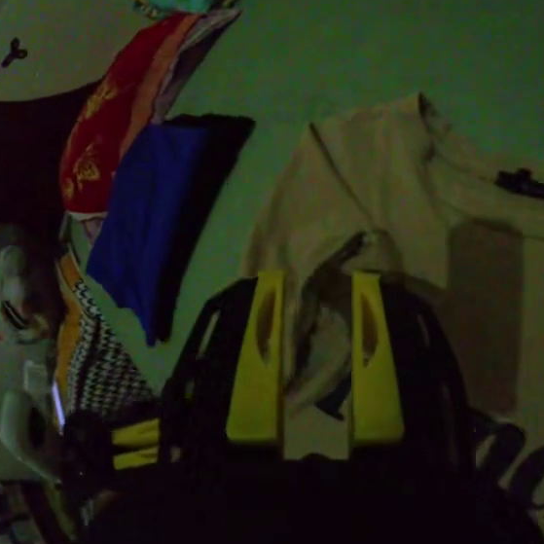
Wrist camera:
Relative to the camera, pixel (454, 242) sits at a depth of 166 mm.
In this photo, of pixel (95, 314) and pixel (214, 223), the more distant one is pixel (95, 314).
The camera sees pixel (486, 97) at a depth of 160 mm.
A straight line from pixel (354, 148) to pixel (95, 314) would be 713 mm long.
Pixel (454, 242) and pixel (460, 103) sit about 132 mm from each other.
